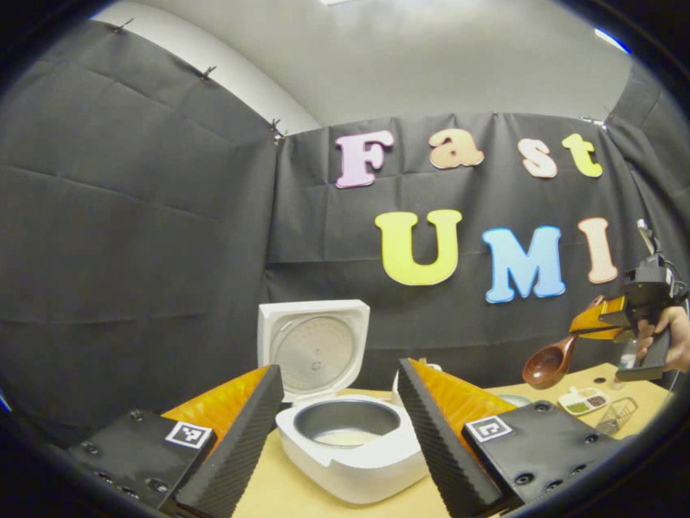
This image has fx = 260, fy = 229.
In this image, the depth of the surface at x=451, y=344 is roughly 0.901 m.
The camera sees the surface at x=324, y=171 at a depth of 1.276 m.
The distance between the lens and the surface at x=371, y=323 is 1.022 m.
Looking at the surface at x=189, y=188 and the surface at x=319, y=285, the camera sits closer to the surface at x=189, y=188.
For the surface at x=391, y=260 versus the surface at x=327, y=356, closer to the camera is the surface at x=327, y=356.
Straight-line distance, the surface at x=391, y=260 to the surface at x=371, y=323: 0.300 m.
